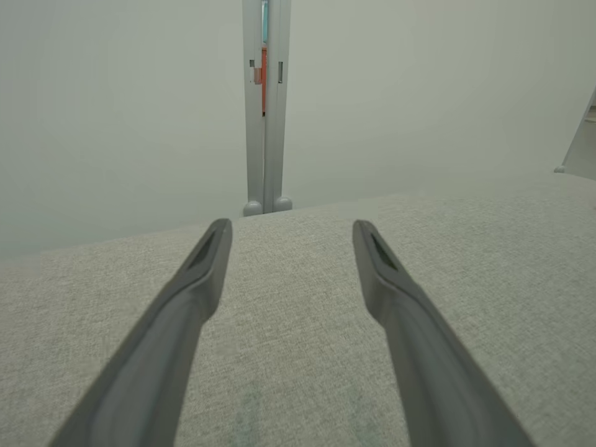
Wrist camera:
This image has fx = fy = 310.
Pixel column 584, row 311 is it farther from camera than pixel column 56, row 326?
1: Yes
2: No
1
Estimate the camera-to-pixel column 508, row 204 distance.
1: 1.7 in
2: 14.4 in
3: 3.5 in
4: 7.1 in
2
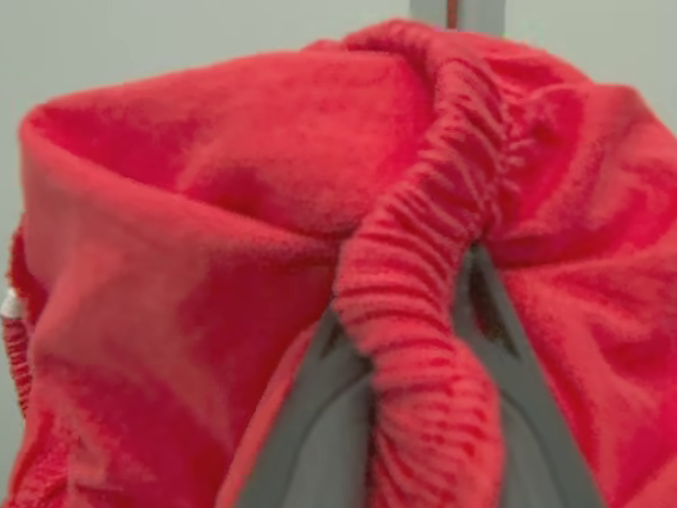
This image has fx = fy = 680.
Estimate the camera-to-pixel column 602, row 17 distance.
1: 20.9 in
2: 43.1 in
1
